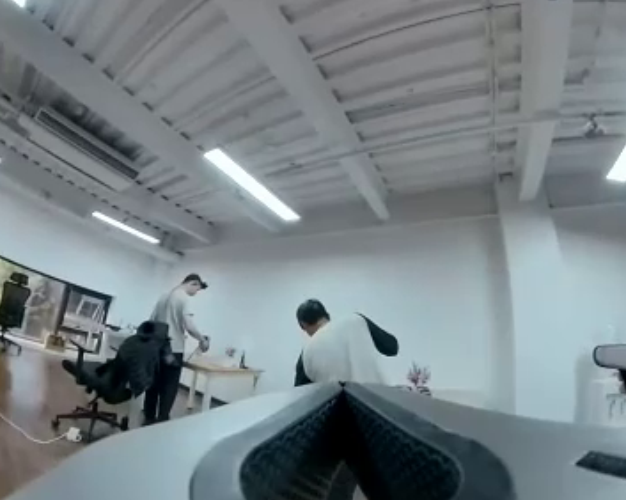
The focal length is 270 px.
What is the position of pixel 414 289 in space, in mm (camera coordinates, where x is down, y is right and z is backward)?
(434, 1071, -2726)

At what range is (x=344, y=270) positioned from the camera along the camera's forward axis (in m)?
3.23

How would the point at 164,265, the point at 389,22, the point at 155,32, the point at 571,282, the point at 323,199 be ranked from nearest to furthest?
the point at 389,22 < the point at 155,32 < the point at 571,282 < the point at 323,199 < the point at 164,265

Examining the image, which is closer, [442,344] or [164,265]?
[442,344]

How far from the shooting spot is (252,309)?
12.499ft

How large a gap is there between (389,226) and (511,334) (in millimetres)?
1753

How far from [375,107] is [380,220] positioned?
4.764 ft

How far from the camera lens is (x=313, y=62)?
166.5 centimetres

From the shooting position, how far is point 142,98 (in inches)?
85.05

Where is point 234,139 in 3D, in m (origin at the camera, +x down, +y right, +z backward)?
(-1.130, -0.817, -2.618)

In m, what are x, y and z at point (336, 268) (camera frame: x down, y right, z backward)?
(0.231, 0.281, -3.301)

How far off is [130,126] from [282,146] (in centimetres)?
150.2

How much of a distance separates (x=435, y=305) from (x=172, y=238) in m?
5.23

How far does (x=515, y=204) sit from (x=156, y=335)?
350.0 cm

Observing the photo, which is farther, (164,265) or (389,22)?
(164,265)

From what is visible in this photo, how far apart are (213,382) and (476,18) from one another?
16.493 ft

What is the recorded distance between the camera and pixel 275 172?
2905mm

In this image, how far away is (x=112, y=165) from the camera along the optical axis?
8.990ft

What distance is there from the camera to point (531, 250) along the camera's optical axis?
6.717ft

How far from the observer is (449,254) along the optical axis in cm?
262.9

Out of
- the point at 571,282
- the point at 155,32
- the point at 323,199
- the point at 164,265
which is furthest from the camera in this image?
the point at 164,265

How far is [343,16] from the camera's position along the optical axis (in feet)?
4.40

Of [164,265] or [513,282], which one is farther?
[164,265]
